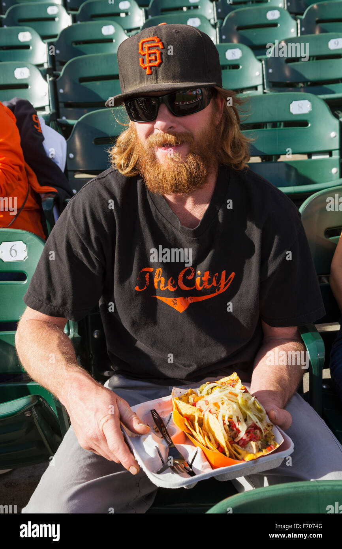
Input: The white food tray at x=188, y=451 from the orange paper liner at x=207, y=452, distance?
Output: ~0.04 m
Input: Can you measure the surface at x=225, y=467 to the short sleeve at x=68, y=268?
Output: ~0.43 m
Input: Say the depth of the surface at x=163, y=172.
Output: ~1.27 m
Input: I'm trying to figure out if the black sunglasses at x=171, y=103 or the orange paper liner at x=207, y=452 is closer to the camera. Which?
Output: the orange paper liner
Input: Along the viewing direction, how far away is the short sleeve at x=68, y=268?
Output: ~1.25 m
Input: In this picture, how far from the camera is the black baseball cap at x=166, y=61?
Output: ~1.24 m
Input: How much more distant than the white food tray at x=188, y=451 is the surface at x=306, y=403?
Output: ~0.20 m
